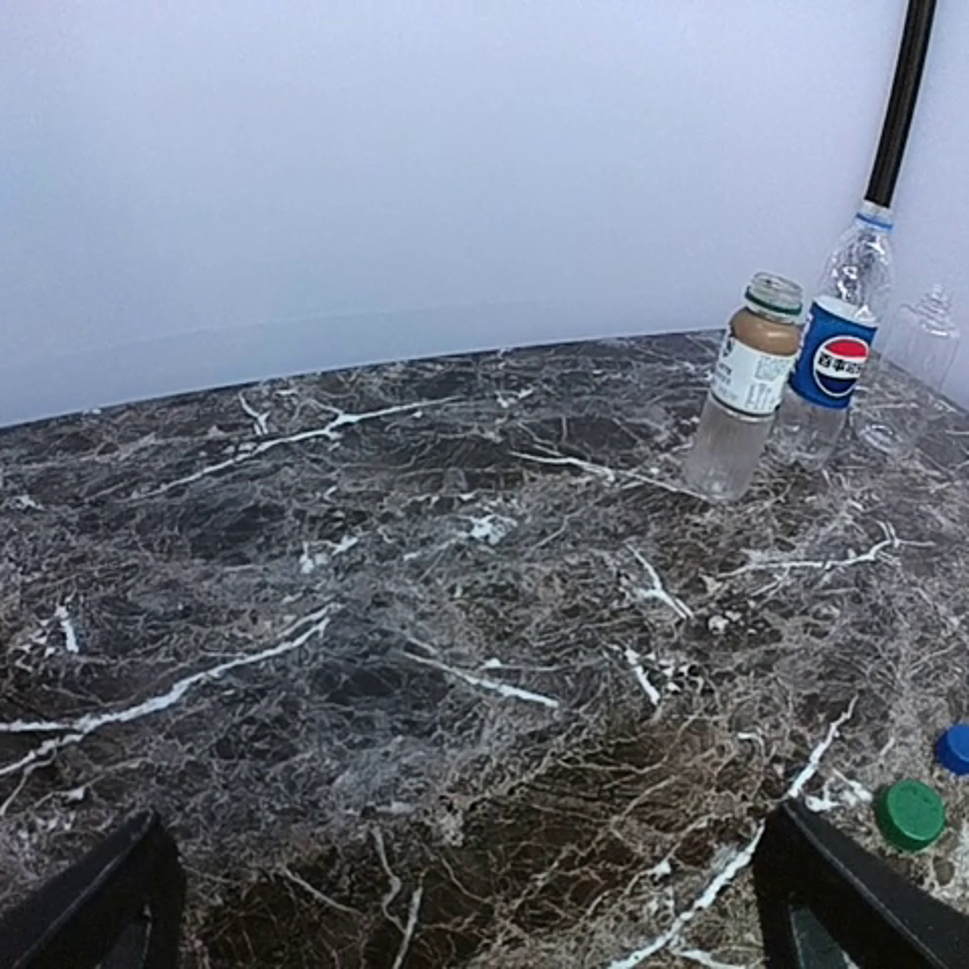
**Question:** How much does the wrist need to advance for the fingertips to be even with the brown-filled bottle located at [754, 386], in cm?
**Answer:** The brown-filled bottle located at [754, 386] lies ahead of the gripper tips, along the gripper axis, by 36.9 cm.

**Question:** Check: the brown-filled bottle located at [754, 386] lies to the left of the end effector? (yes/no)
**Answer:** no

